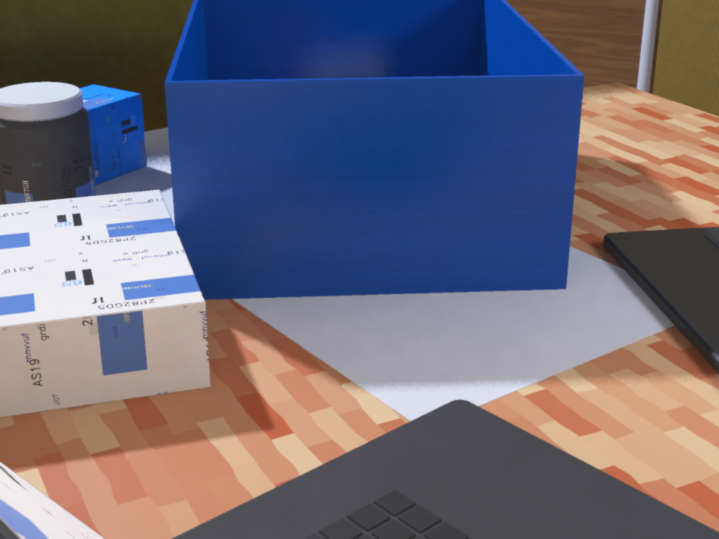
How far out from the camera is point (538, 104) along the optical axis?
2.642ft

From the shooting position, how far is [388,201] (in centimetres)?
82.7

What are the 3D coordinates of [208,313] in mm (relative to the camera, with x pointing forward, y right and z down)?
(828, -113, 33)

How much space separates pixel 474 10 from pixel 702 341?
0.53m

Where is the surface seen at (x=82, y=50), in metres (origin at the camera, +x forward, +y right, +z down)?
(1.444, -0.362, -0.286)

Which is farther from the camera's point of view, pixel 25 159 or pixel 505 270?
pixel 25 159

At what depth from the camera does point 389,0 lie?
1160 millimetres

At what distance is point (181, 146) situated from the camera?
79.9cm

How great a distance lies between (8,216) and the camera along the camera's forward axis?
32.94 inches

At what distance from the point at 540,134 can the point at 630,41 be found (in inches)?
70.90

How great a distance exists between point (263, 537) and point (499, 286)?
360mm

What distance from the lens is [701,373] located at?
74.5 cm

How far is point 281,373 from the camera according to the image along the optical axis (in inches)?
29.30

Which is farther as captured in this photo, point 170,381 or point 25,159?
point 25,159

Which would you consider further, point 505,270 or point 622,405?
point 505,270

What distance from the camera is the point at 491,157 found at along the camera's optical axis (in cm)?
81.9

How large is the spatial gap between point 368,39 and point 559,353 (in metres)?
0.52
